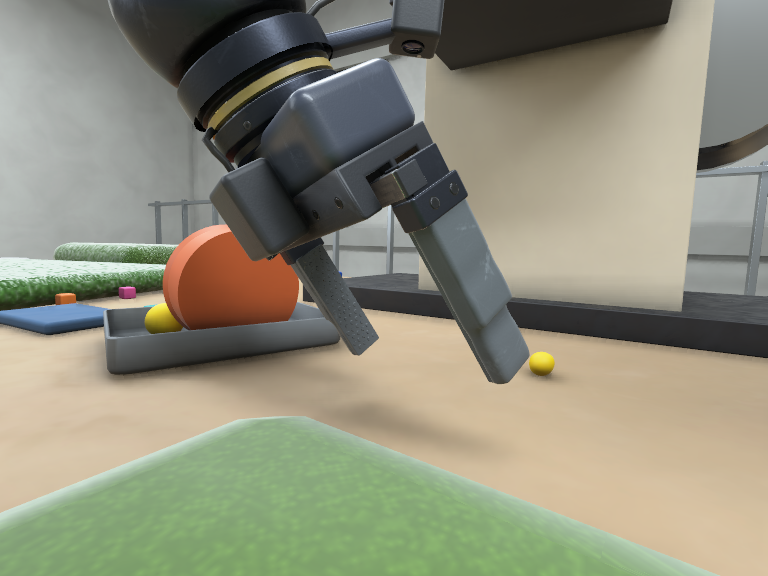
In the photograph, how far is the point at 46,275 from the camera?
23.48 inches

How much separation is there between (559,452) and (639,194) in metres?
0.40

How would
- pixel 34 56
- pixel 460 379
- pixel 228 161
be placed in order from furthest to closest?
pixel 34 56
pixel 460 379
pixel 228 161

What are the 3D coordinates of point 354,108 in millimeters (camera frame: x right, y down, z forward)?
(-10, -62, 134)

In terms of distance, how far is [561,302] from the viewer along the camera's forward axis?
0.51 meters

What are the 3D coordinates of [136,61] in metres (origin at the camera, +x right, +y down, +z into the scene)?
(-2.403, -2.200, 3.791)

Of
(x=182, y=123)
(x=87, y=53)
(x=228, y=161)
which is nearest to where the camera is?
(x=228, y=161)

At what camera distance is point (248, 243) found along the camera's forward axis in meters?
0.17

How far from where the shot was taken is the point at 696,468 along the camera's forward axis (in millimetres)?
187

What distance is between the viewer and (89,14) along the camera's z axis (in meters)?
3.44

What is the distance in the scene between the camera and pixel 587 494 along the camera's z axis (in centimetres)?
16.5

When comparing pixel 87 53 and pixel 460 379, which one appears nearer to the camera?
pixel 460 379

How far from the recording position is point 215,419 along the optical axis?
0.742 ft

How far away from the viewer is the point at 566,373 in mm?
327

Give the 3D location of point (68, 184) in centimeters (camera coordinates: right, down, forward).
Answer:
(-274.8, -90.1, 340.0)

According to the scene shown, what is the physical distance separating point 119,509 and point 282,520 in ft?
0.10

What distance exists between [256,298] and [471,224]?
0.891ft

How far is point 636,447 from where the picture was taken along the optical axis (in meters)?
0.21

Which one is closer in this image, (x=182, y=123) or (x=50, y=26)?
(x=50, y=26)

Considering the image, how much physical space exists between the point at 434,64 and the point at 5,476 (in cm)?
63.4

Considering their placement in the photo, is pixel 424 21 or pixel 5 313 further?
pixel 5 313

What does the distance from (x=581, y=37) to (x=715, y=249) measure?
2.22 m

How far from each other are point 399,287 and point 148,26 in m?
0.53
